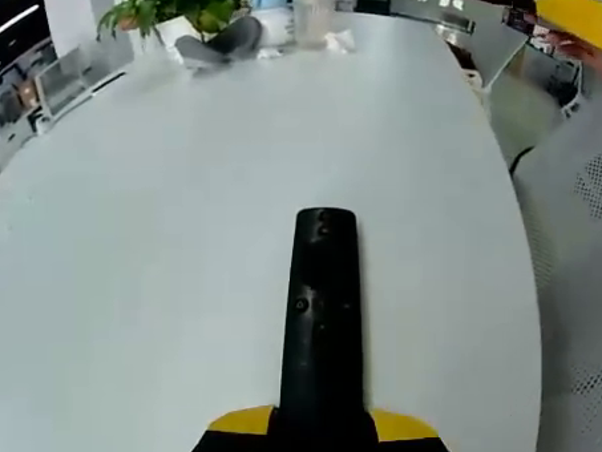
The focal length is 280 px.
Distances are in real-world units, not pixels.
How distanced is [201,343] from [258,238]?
76 millimetres

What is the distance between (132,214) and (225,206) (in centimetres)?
9.0

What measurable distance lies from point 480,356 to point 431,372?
33mm

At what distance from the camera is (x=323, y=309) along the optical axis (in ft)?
0.39

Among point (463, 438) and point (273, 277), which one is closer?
point (463, 438)

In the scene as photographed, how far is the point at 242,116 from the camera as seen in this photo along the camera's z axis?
0.30 metres

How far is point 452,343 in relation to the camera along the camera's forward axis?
4.98 inches

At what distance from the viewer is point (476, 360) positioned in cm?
11.8

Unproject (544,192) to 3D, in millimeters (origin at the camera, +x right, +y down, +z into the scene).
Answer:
(212, -41, 179)

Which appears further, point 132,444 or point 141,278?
point 141,278

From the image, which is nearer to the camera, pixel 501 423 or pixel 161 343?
pixel 501 423

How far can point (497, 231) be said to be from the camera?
0.572 ft

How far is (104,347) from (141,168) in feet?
0.61

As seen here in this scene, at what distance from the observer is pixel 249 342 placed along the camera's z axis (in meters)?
0.14

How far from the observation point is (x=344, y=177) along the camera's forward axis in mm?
216

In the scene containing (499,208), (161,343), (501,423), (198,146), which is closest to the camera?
(501,423)

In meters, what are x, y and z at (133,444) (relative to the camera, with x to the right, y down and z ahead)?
(-0.098, 0.113, 0.099)

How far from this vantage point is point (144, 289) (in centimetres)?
16.3

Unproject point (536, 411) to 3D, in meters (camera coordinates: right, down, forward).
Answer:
(0.133, 0.099, 0.090)

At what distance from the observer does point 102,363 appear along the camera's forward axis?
0.13m

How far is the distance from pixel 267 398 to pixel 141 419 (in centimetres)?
7.7

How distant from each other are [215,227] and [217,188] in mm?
43

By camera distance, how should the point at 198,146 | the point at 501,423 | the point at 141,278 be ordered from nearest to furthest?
1. the point at 501,423
2. the point at 141,278
3. the point at 198,146
